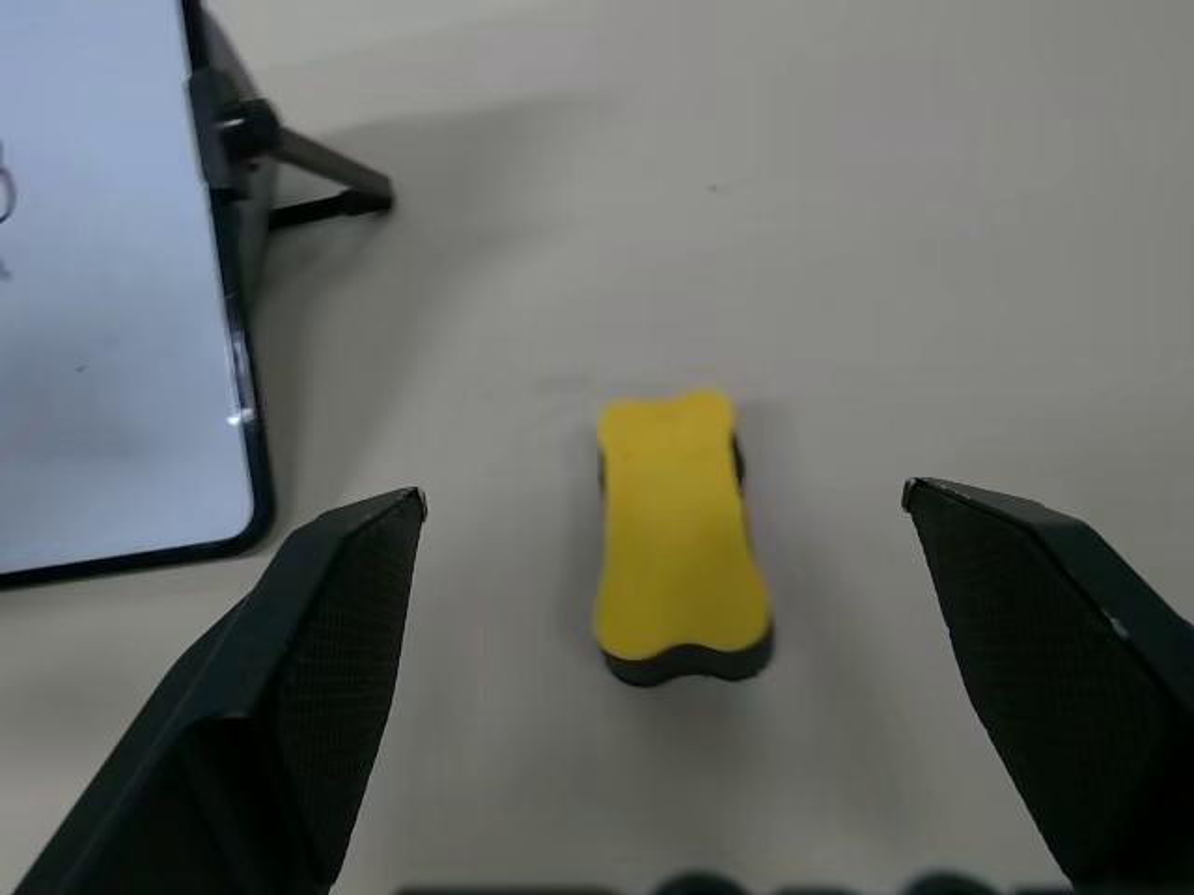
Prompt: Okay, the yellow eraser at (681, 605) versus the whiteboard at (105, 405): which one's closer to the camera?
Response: yellow eraser

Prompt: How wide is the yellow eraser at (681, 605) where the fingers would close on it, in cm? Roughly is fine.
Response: 3

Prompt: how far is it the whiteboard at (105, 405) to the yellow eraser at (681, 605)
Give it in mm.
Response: 170

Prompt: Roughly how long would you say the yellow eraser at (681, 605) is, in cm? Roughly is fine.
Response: 7

